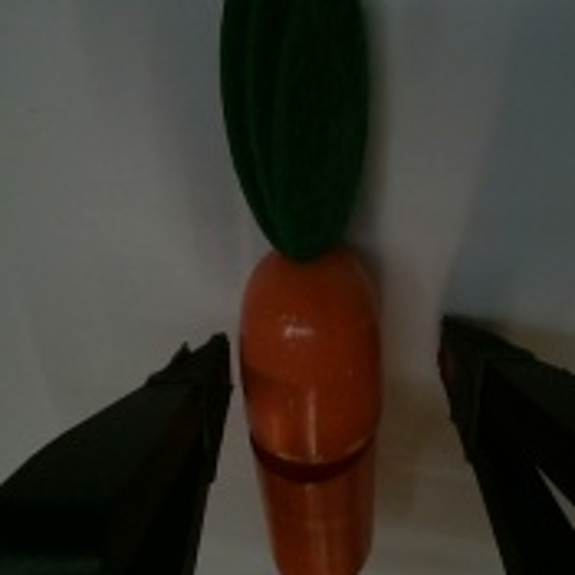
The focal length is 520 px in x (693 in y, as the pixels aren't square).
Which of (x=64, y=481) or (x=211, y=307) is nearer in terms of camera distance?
(x=64, y=481)

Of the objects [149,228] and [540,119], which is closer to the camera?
[540,119]

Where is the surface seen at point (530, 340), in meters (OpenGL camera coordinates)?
(0.066, -0.011, -0.136)

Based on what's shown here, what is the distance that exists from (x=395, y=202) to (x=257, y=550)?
0.404ft

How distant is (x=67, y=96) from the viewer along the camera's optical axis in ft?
0.475

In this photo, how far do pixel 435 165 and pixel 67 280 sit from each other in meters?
0.120

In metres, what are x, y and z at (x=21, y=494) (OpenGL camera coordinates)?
(-0.040, -0.023, -0.078)

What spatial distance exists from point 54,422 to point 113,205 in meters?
0.084

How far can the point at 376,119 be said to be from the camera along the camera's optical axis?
0.409ft

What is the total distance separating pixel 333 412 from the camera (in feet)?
0.407

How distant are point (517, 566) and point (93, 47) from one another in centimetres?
13.8

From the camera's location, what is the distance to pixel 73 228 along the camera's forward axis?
0.162 m

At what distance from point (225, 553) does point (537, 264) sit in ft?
0.478

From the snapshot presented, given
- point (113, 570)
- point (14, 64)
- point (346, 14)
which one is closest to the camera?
point (113, 570)

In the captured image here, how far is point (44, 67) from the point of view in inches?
5.64

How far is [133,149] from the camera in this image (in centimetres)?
14.5

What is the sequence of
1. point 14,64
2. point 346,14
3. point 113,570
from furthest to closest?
point 14,64 → point 346,14 → point 113,570

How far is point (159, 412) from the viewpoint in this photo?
0.101 metres

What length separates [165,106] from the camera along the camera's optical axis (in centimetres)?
13.7

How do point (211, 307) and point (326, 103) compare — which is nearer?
point (326, 103)

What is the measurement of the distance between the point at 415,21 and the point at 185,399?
3.12 inches

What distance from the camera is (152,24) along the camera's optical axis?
130 mm

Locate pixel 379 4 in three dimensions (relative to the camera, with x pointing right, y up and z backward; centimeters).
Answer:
(2.1, 4.7, -11.4)
